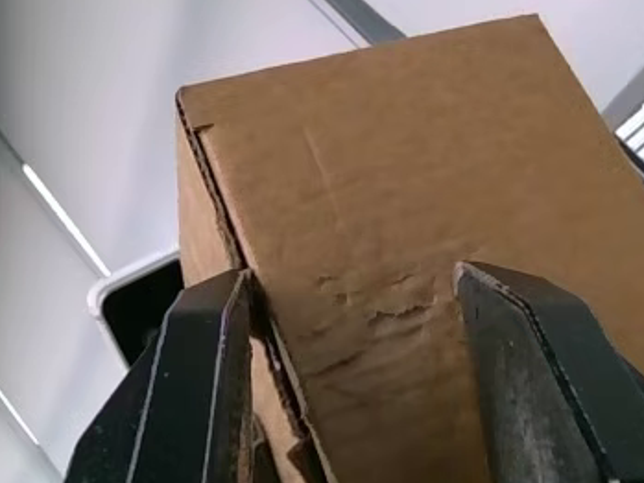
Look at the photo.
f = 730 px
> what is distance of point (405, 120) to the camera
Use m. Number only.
0.117
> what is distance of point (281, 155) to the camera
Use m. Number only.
0.112
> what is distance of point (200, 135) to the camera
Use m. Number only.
0.113
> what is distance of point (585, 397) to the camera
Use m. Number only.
0.066
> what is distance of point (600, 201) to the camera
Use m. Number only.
0.117
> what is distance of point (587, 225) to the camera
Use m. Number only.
0.115
